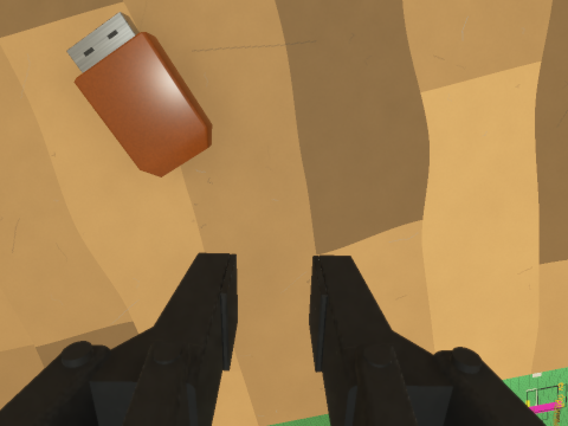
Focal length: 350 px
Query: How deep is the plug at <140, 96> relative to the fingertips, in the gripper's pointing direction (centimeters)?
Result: 2.9 cm
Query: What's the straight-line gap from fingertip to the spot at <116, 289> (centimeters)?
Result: 8.2 cm
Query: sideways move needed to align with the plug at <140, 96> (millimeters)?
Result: 43 mm to the left
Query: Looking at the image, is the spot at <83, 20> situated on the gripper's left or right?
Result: left
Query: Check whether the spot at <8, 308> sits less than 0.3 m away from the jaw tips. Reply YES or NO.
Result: YES
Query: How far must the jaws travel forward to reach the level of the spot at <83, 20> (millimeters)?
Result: 41 mm
